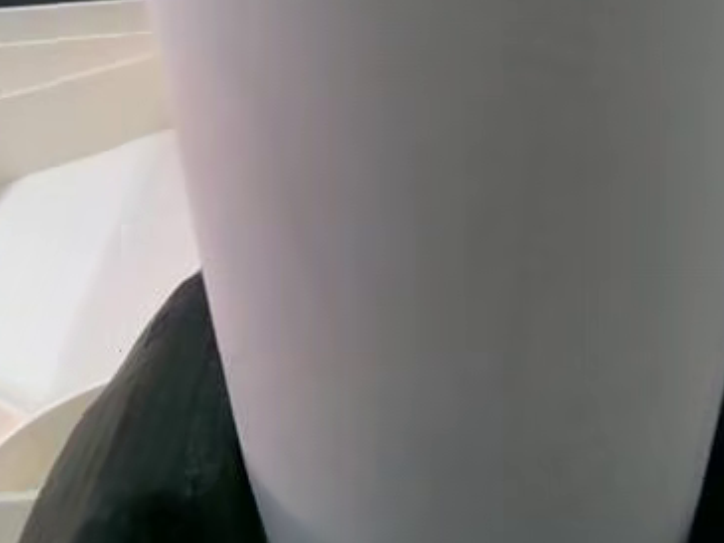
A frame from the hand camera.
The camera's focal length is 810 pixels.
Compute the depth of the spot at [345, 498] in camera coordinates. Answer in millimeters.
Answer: approx. 58mm
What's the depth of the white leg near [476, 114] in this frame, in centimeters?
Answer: approx. 5cm
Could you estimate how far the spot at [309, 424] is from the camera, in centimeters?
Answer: approx. 6cm
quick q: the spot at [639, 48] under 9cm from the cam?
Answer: yes
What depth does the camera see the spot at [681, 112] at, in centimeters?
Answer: approx. 5cm
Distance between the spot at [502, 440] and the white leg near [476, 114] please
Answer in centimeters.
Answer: approx. 2cm
